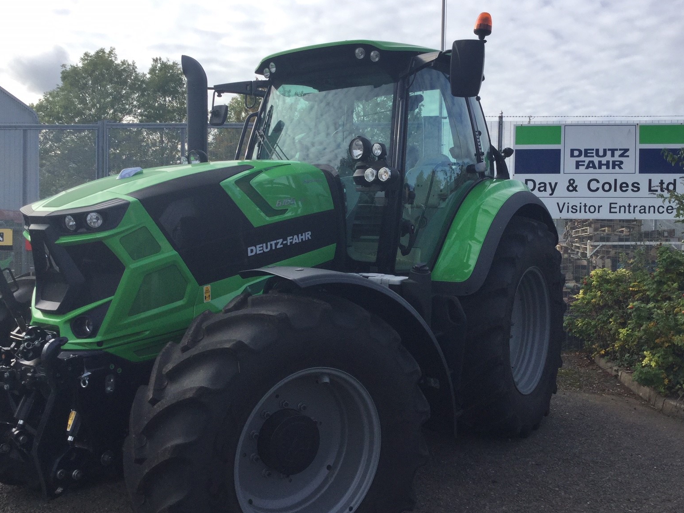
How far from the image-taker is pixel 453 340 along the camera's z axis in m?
3.75

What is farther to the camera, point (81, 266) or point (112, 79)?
point (112, 79)

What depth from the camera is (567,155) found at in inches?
358

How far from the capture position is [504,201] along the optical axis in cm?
433

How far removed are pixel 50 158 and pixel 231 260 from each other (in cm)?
647

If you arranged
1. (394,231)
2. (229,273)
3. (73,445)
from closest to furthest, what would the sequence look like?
(73,445)
(229,273)
(394,231)

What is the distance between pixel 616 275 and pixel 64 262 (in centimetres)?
599

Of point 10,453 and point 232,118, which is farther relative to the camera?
point 232,118

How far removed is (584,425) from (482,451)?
104 centimetres

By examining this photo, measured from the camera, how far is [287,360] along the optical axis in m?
2.56

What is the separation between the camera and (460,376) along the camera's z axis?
3.91 m

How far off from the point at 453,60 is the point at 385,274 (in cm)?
122

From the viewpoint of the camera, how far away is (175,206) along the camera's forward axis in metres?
2.99

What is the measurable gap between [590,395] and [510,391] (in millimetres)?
1994

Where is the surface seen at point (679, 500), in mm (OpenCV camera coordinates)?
(1817, 1312, 3497)

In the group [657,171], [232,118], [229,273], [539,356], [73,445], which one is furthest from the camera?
[232,118]

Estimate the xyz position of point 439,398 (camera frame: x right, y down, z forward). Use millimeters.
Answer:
(517, 753, 3435)

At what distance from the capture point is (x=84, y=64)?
1483 inches

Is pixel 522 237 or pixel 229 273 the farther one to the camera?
pixel 522 237

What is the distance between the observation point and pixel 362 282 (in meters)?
2.90

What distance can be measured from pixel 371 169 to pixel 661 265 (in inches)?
162

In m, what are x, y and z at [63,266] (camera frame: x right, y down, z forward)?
(-1.21, 0.04, 2.82)

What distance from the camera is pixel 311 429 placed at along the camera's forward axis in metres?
2.74
